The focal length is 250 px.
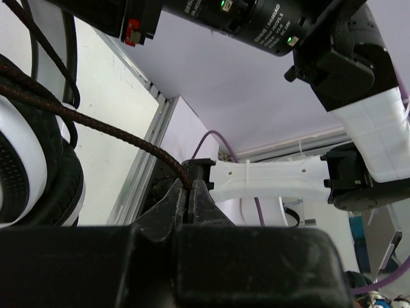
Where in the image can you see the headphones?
[16,161]

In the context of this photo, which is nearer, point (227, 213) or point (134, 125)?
point (134, 125)

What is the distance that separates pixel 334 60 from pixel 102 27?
170 millimetres

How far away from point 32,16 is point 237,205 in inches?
30.22

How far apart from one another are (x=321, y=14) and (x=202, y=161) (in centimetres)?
32.0

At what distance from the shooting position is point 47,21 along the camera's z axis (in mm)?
184

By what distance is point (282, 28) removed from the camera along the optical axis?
0.181 metres

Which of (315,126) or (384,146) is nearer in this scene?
(384,146)

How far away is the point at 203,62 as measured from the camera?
60.6 cm

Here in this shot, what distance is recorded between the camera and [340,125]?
69.3 cm

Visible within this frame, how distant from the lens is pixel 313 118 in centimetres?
68.9

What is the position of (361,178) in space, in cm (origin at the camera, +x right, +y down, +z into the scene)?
(23.5, 3.1, 36.2)

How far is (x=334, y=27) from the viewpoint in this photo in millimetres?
179

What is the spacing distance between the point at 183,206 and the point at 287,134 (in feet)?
2.335

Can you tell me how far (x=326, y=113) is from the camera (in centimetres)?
67.2

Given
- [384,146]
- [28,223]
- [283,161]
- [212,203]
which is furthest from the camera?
[283,161]

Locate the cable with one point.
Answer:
(97,125)

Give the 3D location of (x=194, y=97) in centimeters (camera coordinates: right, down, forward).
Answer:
(-1.6, -16.3, 69.5)

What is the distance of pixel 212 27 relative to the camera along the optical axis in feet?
0.603
